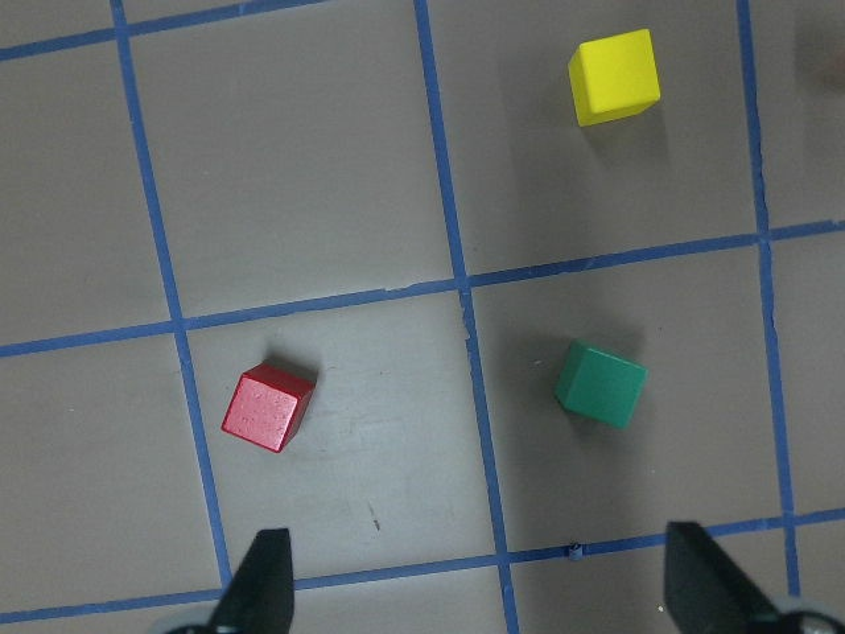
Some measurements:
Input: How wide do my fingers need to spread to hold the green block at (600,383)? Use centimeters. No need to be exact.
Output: 6 centimeters
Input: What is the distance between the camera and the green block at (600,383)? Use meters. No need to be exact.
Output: 0.45 meters
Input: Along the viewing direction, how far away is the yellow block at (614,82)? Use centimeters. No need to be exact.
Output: 43 centimeters
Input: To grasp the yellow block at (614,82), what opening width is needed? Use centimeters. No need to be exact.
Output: 6 centimeters
